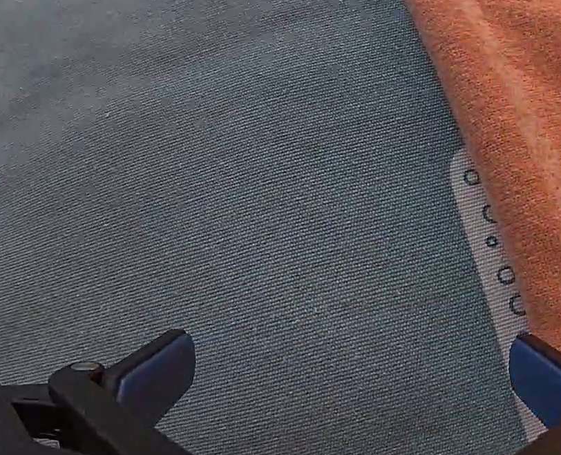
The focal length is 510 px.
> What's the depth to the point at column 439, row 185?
Roughly 19.3 centimetres
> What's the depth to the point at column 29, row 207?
Roughly 21.5 centimetres
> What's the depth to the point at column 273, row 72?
Roughly 21.4 centimetres
